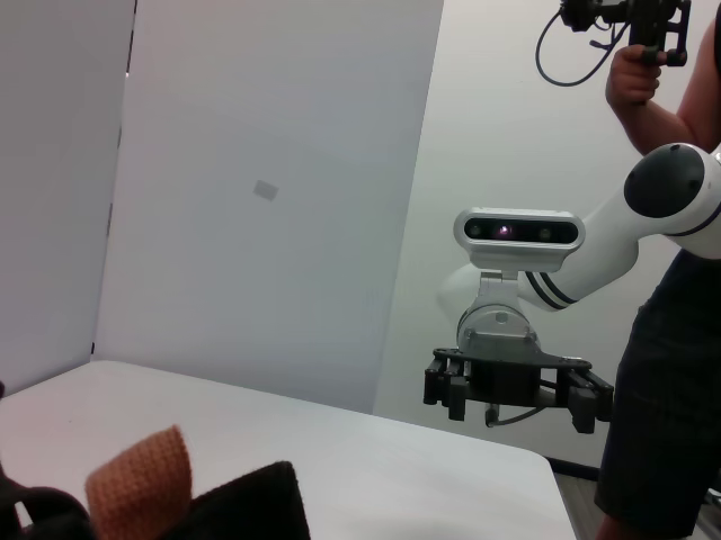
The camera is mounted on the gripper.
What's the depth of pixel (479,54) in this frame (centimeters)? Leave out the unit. 226.0
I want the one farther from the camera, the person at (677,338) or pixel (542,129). pixel (542,129)
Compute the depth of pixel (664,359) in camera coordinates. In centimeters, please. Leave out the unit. 110.7
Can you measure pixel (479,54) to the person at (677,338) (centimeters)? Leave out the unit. 143.3
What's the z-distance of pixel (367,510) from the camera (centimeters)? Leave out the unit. 61.1
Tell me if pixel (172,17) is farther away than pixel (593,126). No
